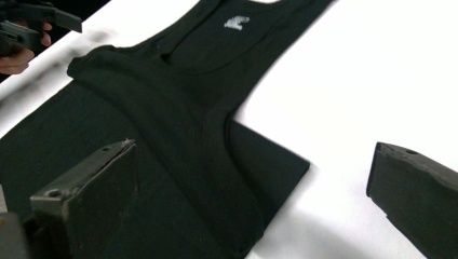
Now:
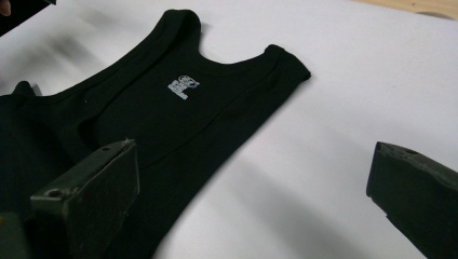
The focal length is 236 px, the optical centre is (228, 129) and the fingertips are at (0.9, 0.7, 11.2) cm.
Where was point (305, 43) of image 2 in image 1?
out of view
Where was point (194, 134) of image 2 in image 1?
[252, 46]
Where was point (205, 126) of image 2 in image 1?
[260, 40]
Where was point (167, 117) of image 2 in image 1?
[228, 41]
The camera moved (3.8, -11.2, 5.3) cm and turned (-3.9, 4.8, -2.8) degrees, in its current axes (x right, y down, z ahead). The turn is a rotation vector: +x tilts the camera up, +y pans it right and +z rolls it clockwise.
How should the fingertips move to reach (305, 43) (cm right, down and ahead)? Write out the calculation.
Match in image 1: out of view, so can't triangulate
Depth by eye ≈ 22.6 cm
Right of the camera = (x − centre x) × depth ÷ focal length = (305 − 228) × 22.6 ÷ 236 = 7.4 cm
Down from the camera = (y − centre y) × depth ÷ focal length = (43 − 129) × 22.6 ÷ 236 = -8.2 cm
Offset = (right, down, depth) − fingertips = (7.4, -8.2, 22.6) − (0.9, 0.7, 11.2) = (6.5, -8.9, 11.4) cm
Between the fingers? no
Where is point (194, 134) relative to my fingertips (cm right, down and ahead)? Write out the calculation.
Match in image 1: (252, 46)
Lens distortion: small
With the camera's turn undone = (252, 46) rotated by (3.9, -4.8, 2.8) degrees = (237, 29)
Disparity in y = 29 − 134 = -105 px
Pixels from centre = 29 − 129 = -100 px
Depth = (focal length × move down − pixels from centre × move ahead) ÷ disparity = (236 × (-11.2) − (-100) × 5.3) ÷ (-105) = (-2643.2 − (-530)) ÷ (-105) = -2113.2 ÷ (-105) = 20.1 cm
Right of the camera = (x − centre x) × depth ÷ focal length = (194 − 228) × 20.1 ÷ 236 = -2.9 cm
Down from the camera = (y − centre y) × depth ÷ focal length = (134 − 129) × 20.1 ÷ 236 = 0.4 cm
Offset = (right, down, depth) − fingertips = (-2.9, 0.4, 20.1) − (0.9, 0.7, 11.2) = (-3.8, -0.3, 8.9) cm
Between the fingers? no
